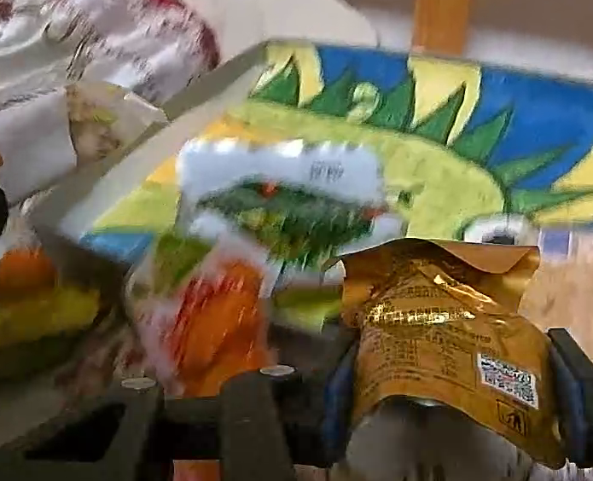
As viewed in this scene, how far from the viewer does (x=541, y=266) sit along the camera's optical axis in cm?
26.4

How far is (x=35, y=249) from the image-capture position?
0.317 metres

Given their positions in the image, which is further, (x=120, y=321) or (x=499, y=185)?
(x=499, y=185)

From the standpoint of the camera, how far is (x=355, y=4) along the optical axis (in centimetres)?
54.0

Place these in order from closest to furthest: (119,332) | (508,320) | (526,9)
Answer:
1. (508,320)
2. (119,332)
3. (526,9)

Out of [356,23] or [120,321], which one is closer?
[120,321]

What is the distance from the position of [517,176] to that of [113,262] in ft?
0.746

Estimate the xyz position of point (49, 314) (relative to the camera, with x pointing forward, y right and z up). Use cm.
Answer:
(26.2, -10.9, -3.3)

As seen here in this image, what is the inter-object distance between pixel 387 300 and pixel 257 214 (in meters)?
0.124

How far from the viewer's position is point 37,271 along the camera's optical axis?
1.003 ft

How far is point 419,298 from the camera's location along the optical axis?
0.140 metres

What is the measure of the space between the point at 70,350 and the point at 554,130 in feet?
1.014

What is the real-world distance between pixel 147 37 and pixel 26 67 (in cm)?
10.2

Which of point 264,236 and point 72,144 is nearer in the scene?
point 72,144

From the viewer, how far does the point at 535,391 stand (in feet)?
0.373

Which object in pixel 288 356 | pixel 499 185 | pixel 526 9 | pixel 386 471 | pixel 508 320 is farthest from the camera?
pixel 526 9

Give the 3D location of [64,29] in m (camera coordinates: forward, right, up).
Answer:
(0.468, -0.193, 0.160)

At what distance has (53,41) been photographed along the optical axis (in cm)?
46.4

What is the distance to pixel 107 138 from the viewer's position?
22.3 cm

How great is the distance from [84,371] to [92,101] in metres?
0.118

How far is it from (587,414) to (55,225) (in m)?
0.318

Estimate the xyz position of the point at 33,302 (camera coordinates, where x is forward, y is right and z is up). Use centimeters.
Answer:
(27.0, -12.0, -2.9)

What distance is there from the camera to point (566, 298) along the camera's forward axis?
0.807 ft
